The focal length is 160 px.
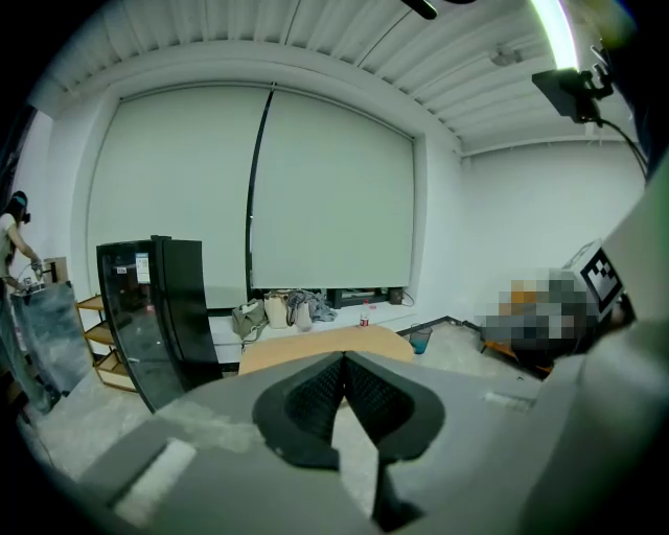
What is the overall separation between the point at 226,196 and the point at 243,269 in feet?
1.934

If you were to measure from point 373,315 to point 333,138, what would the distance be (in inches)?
70.62

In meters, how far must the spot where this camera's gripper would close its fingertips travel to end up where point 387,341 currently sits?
0.998

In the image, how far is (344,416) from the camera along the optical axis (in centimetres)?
77.9

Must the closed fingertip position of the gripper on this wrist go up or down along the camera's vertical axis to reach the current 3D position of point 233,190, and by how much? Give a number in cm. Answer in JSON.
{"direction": "up", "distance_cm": 67.3}

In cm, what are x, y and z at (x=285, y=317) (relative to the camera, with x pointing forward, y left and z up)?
(116.1, 40.3, -36.8)

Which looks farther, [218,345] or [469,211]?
[469,211]

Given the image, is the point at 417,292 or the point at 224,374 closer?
the point at 224,374

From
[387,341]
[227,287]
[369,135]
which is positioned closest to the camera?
[387,341]

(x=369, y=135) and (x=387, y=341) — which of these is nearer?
(x=387, y=341)

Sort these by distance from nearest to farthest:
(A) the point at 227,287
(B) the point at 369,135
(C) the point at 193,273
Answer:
(C) the point at 193,273 → (A) the point at 227,287 → (B) the point at 369,135

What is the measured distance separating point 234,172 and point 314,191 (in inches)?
26.84

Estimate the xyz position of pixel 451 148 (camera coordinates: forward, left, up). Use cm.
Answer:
(173.7, -171.2, 183.7)

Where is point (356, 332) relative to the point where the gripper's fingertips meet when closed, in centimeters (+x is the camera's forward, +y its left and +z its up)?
(94.4, -12.4, -38.8)

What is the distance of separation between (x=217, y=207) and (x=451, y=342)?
2.773 metres

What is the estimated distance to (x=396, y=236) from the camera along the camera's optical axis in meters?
1.702

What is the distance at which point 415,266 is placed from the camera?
1.775 m

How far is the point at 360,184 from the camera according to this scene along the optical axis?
57.22 inches

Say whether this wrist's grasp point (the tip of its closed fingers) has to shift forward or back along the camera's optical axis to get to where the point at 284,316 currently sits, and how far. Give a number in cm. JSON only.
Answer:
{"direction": "forward", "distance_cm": 104.5}

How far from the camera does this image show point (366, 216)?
1532 millimetres

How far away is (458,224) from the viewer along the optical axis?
1.947m

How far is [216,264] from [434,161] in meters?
2.623

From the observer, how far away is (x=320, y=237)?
1.411 metres

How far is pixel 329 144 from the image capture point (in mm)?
1269

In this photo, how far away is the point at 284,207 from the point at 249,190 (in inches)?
12.73

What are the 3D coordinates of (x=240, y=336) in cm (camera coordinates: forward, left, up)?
(98.4, 69.9, -48.6)

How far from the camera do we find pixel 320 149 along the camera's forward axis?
4.100 ft
